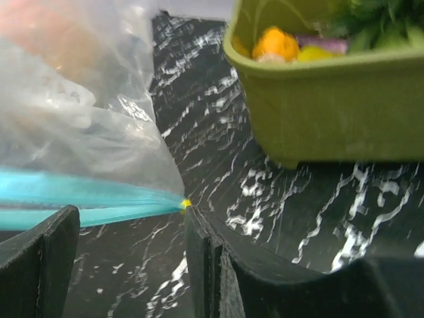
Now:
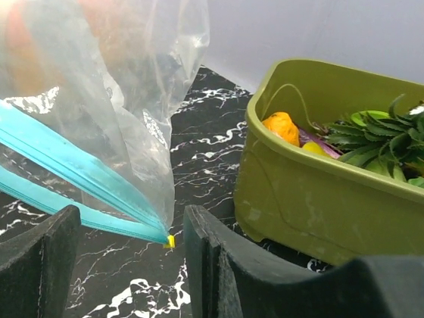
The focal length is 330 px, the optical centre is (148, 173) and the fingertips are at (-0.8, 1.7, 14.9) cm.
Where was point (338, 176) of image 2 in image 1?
[343, 73]
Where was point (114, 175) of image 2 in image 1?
[69, 181]
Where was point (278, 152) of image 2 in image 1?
[269, 77]
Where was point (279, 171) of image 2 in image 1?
[284, 93]
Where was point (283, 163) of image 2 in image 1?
[282, 84]
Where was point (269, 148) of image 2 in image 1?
[260, 77]
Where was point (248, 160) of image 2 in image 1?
[248, 97]
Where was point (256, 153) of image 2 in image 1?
[252, 86]
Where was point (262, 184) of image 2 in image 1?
[270, 114]
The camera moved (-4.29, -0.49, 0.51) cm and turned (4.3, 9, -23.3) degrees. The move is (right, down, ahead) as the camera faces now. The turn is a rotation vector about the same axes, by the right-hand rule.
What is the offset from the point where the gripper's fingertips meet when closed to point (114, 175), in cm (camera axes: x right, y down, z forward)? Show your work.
Same point in image 1: (69, 181)
Lens distortion: small
Corrected for the turn = (69, 181) rotated by (-4.3, -9, 23.3) degrees = (11, 162)
Disparity in x = 11 - 114 = -103 px
Pixels from centre = 11 - 148 = -137 px
Depth = (focal length × move right - pixels from centre × move ahead) / disparity = (330 × (-4.29) - (-137) × 0.51) / (-103) = (-1415.7 - (-69.87)) / (-103) = -1345.83 / (-103) = 13.1 cm
Right of the camera = (x - centre x) × depth / focal length = (114 - 148) × 13.1 / 330 = -1.3 cm
Down from the camera = (y - centre y) × depth / focal length = (175 - 173) × 13.1 / 330 = 0.1 cm
From the fingertips = (right, down, depth) - fingertips = (-1.3, 0.1, 13.1) - (-0.8, 1.7, 14.9) = (-0.5, -1.6, -1.8) cm
Would the fingertips close on that exact spot? no
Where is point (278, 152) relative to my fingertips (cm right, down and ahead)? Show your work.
Same point in image 1: (269, 77)
Lens distortion: small
Corrected for the turn = (269, 77) rotated by (-4.3, -9, 23.3) degrees = (234, 149)
Disparity in x = 234 - 278 = -44 px
Pixels from centre = 234 - 148 = 86 px
Depth = (focal length × move right - pixels from centre × move ahead) / disparity = (330 × (-4.29) - 86 × 0.51) / (-44) = (-1415.7 - 43.86) / (-44) = -1459.56 / (-44) = 33.2 cm
Right of the camera = (x - centre x) × depth / focal length = (278 - 148) × 33.2 / 330 = 13.1 cm
Down from the camera = (y - centre y) × depth / focal length = (152 - 173) × 33.2 / 330 = -2.1 cm
From the fingertips = (right, down, depth) - fingertips = (13.1, -2.1, 33.2) - (-0.8, 1.7, 14.9) = (13.9, -3.8, 18.3) cm
Would the fingertips close on that exact spot? no
